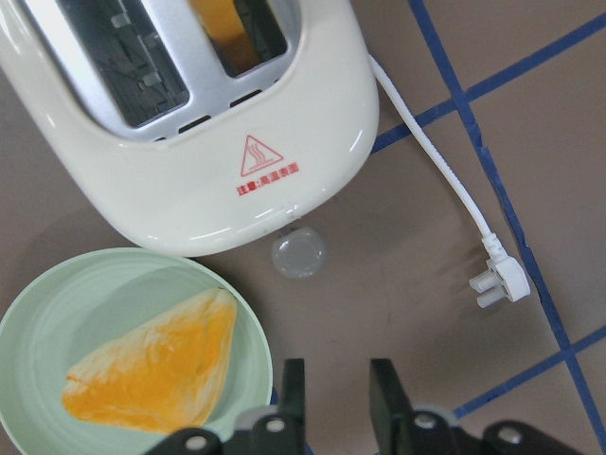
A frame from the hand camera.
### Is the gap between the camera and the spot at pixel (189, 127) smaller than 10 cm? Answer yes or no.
No.

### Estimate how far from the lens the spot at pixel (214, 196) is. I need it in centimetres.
16.9 cm, roughly.

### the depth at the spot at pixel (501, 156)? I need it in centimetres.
The camera is 33.9 cm from the spot at pixel (501, 156).

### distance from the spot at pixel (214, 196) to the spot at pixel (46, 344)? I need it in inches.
My estimate is 9.5 in.

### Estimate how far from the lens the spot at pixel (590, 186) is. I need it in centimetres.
Maybe 35.1 cm.

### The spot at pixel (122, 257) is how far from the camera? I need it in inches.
The camera is 12.2 in from the spot at pixel (122, 257).

